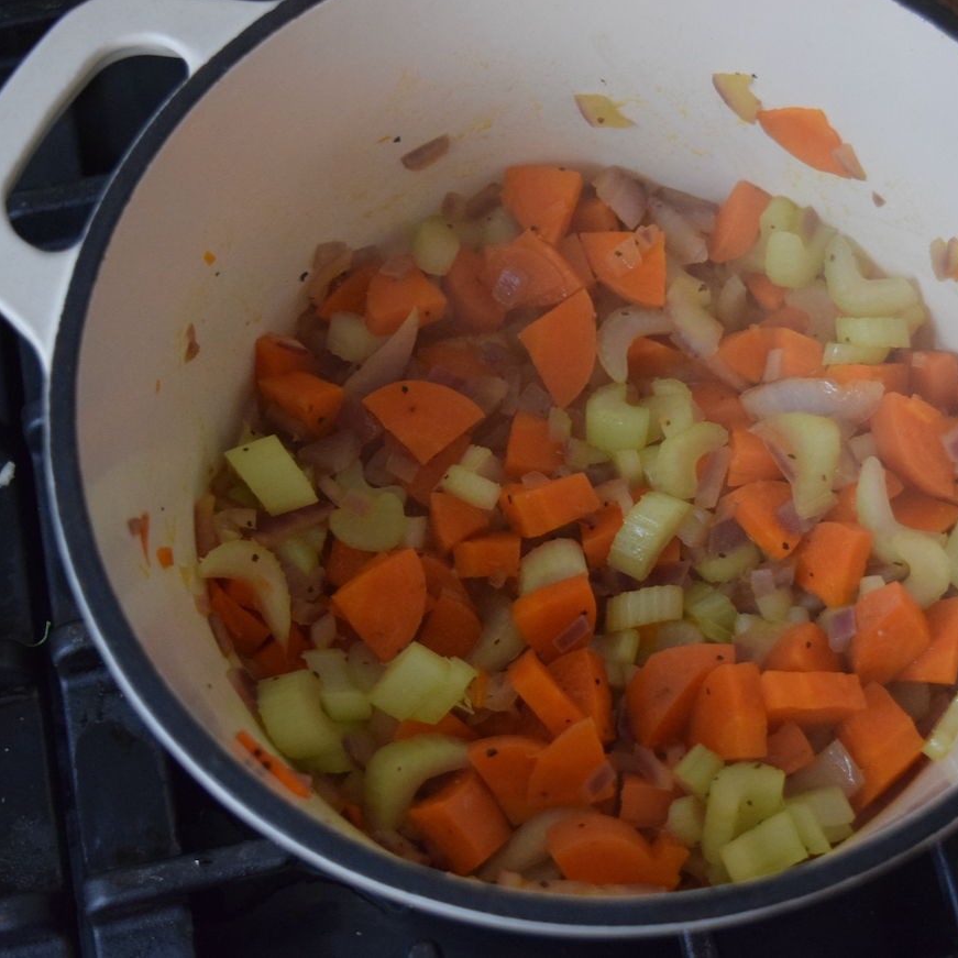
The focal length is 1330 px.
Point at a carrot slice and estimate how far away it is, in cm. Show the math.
Position in the image: (424, 415)
Edges: (340, 402), (482, 418)
Apparent size = sqrt((482 - 340)^2 + (418 - 402)^2) = 143 px
Real size: about 3.7 cm
Depth = focal length * real size / apparent size = 1330 * 3.7 / 143 = 34.4 cm
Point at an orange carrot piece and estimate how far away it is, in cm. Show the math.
Position in the image: (879, 741)
Edges: (873, 797), (881, 686)
Apparent size = sqrt((881 - 873)^2 + (797 - 686)^2) = 111 px
Real size: about 2.6 cm
Depth = focal length * real size / apparent size = 1330 * 2.6 / 111 = 31.2 cm
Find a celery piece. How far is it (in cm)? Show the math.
Position in the image: (421, 684)
Edges: (369, 696), (475, 671)
Apparent size = sqrt((475 - 369)^2 + (696 - 671)^2) = 109 px
Real size: about 2.6 cm
Depth = focal length * real size / apparent size = 1330 * 2.6 / 109 = 31.7 cm
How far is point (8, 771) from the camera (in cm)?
31.5
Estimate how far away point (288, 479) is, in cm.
33.3
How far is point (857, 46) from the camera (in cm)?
31.5
